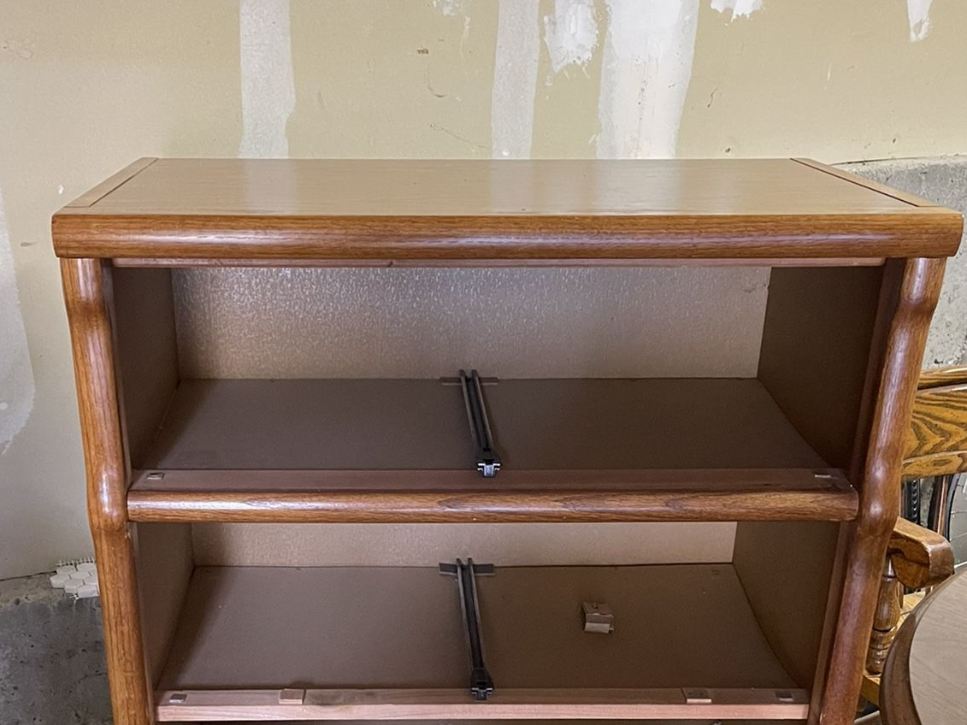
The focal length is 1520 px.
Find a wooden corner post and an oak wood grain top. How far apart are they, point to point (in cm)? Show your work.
Wooden corner post: at (127, 664), depth ~ 168.2 cm
Oak wood grain top: at (493, 212), depth ~ 150.4 cm
Offset in the image plane ~ 60.5 cm
Depth offset = 168.2 - 150.4 = 17.8 cm
Total distance = sqrt(offset in the image plane**2 + depth offset**2) = sqrt(60.5**2 + 17.8**2) = 63.1 cm
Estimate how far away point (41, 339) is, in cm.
202.9
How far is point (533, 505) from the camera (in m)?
1.59
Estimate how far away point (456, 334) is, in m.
1.93
